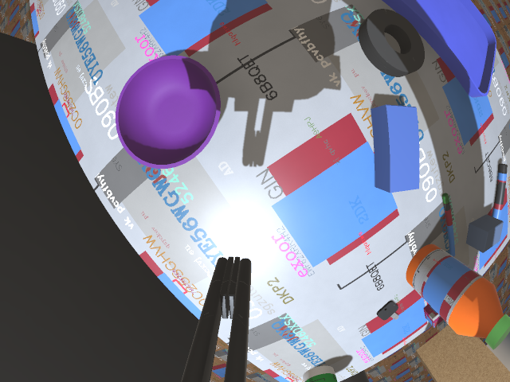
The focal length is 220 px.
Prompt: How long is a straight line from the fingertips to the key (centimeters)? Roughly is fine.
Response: ~24 cm.

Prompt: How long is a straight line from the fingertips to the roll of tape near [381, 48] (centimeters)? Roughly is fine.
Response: ~20 cm.

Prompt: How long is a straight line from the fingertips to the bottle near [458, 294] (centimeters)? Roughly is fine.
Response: ~20 cm.

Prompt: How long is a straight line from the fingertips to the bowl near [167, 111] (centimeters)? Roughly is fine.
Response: ~14 cm.

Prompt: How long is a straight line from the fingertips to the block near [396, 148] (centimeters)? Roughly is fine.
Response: ~15 cm.

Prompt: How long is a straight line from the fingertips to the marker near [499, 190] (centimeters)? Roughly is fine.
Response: ~38 cm.

